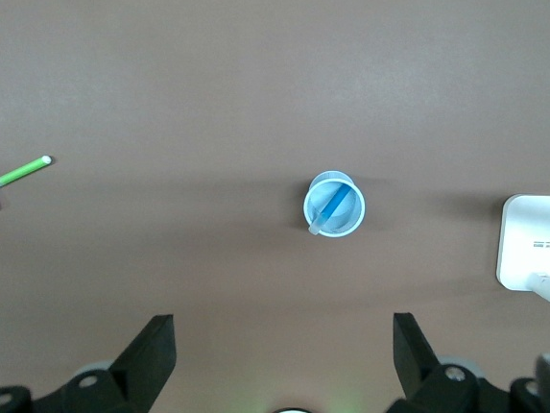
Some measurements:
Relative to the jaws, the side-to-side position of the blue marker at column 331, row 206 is 0.051 meters to the right.
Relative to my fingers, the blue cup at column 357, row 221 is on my right.
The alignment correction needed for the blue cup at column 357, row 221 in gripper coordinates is 0.087 meters to the right and 0.041 meters down.
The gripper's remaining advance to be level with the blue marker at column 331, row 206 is 0.427 meters.
